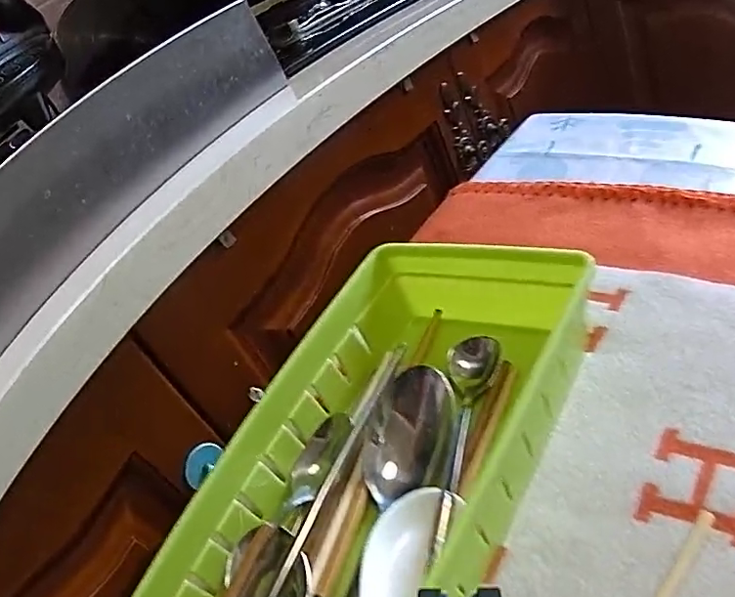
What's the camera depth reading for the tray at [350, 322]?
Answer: 11.8 inches from the camera.
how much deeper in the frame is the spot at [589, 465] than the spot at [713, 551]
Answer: 1.9 inches, approximately.
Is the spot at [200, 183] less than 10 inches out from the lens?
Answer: No.
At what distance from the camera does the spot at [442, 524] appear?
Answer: Its depth is about 8.1 inches.
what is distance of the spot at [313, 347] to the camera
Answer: The camera is 11.1 inches from the spot at [313, 347].
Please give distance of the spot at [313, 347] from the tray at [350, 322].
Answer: Best guess: 1.1 inches.
